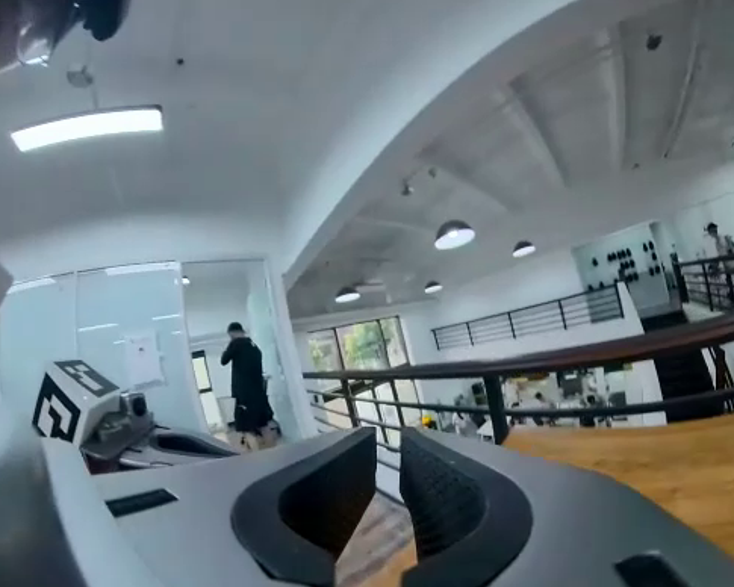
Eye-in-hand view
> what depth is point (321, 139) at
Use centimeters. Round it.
195 centimeters.
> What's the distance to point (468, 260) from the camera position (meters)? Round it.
6.87 meters.
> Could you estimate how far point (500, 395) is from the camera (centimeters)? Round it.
81 centimeters.
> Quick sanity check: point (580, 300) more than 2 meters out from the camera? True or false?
True.
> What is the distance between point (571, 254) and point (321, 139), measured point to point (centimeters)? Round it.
659 centimeters.
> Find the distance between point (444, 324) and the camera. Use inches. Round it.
311 inches.
